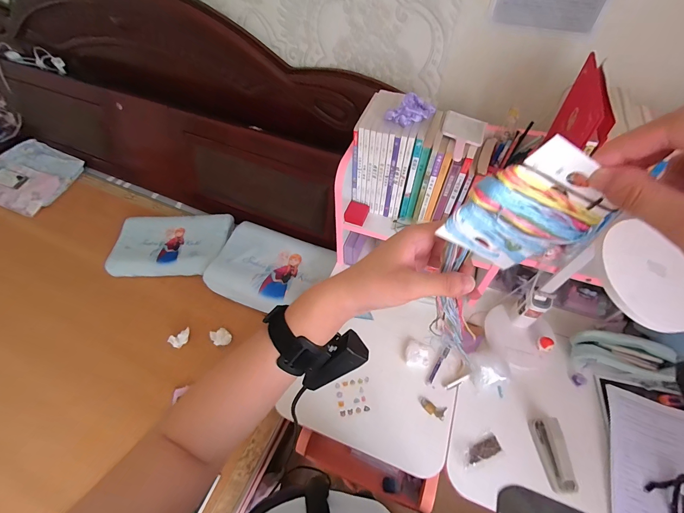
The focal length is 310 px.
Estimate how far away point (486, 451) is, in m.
0.666
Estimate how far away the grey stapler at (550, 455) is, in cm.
64.9
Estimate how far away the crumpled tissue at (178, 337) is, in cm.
99.4
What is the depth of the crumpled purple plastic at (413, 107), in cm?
64.1
